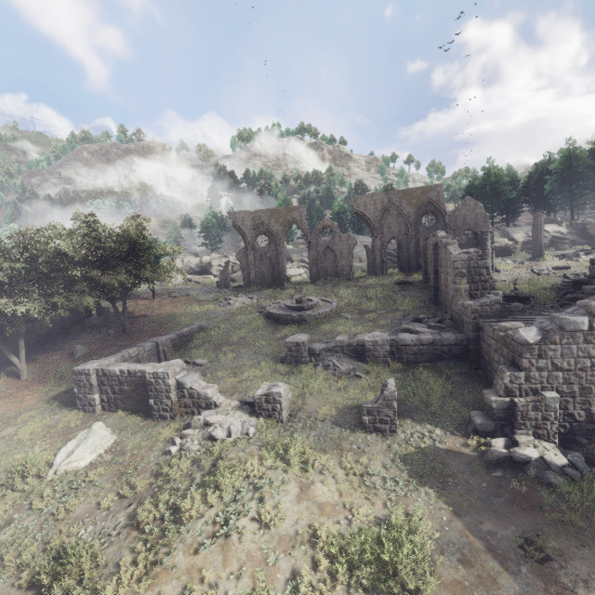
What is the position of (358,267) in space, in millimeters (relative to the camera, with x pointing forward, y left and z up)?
(47094, -9640, 4783)

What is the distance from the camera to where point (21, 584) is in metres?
7.82

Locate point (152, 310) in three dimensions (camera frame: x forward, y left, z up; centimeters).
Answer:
(3153, 1542, -133)

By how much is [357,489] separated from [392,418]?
303cm

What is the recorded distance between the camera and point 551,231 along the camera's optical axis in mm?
41406

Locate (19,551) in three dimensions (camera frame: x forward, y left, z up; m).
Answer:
(8.80, 8.21, -7.52)

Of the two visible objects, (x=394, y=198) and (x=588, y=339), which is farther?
(x=394, y=198)

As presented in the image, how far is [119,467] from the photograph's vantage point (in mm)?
11797

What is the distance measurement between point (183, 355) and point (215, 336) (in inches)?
127

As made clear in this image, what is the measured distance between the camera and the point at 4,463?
1260cm

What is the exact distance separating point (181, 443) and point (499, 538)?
11045 millimetres

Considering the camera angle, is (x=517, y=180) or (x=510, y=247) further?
(x=517, y=180)

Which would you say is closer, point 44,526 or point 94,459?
point 44,526

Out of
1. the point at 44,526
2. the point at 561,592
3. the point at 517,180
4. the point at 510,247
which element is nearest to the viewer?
the point at 561,592

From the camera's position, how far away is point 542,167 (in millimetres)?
51781

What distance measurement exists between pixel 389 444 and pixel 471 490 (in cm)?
285

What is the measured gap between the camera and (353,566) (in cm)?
750

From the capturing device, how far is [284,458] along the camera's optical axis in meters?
10.3

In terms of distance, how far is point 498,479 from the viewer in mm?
9641

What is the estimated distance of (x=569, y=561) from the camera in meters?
7.26

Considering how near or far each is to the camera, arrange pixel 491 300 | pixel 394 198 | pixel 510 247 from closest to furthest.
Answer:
pixel 491 300, pixel 394 198, pixel 510 247

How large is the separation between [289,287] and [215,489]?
26971 mm

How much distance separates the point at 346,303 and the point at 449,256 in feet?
32.6
